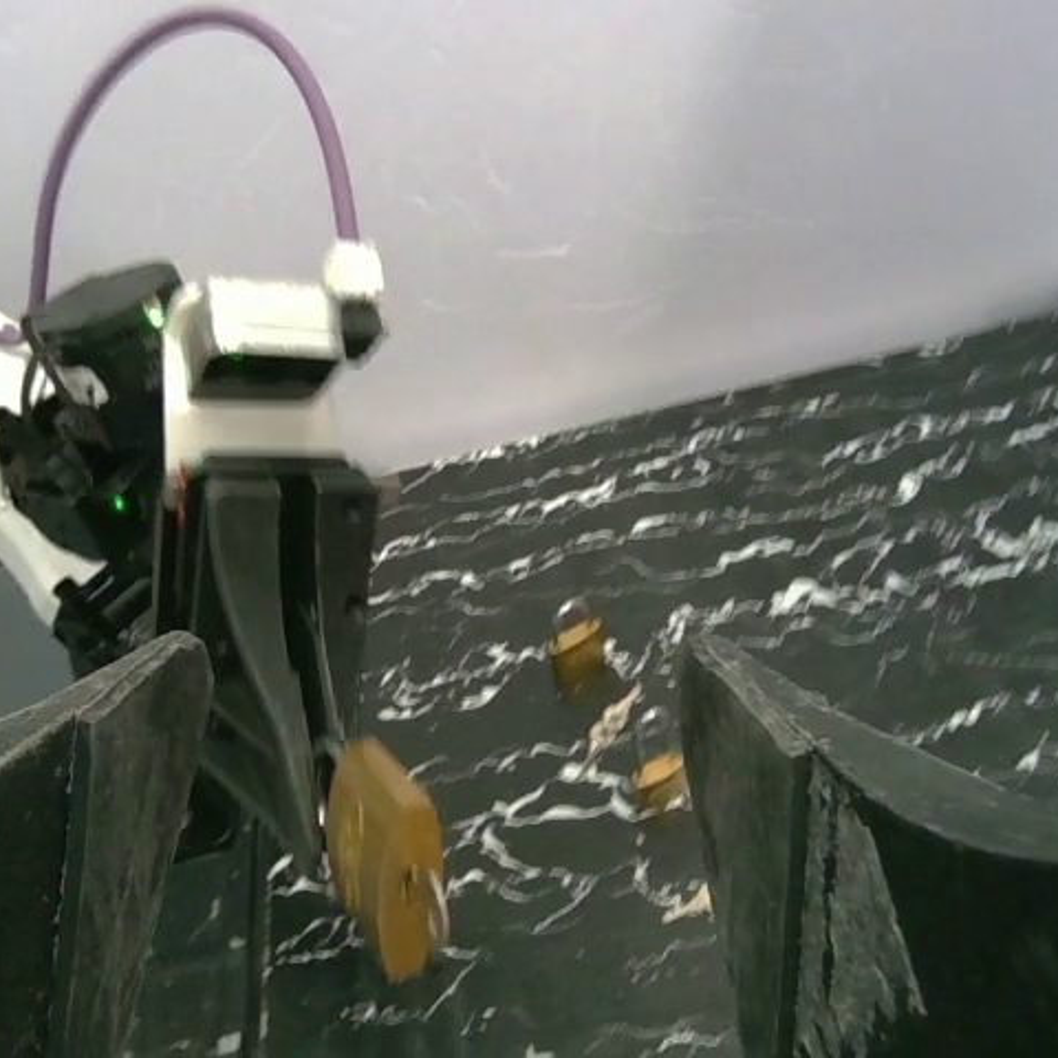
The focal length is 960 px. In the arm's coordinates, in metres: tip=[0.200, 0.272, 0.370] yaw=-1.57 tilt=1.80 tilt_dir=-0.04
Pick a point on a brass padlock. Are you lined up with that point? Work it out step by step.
Brass padlock: pixel (380, 814)
Where the gripper would land if lowered vertically: below the picture
Offset right in the picture ≈ -0.037 m
Offset up in the picture ≈ 0.042 m
Picture right, in the arm's axes = (cos(yaw), sin(yaw)) = (cos(-1.57), sin(-1.57)) = (0.001, -1.000)
Picture up, in the arm's axes = (-sin(yaw), cos(yaw)) = (1.000, 0.001)
Move = offset right × picture right + offset up × picture up = -0.037 × (0.001, -1.000) + 0.042 × (1.000, 0.001) = (0.042, 0.037) m
New position = tip + move = (0.200, 0.272) + (0.042, 0.037) = (0.242, 0.309) m
Distance to move = √(0.042² + 0.037²) = 0.056 m
Lined up (within 0.02 m)? 0.056 ≥ 0.02, so no
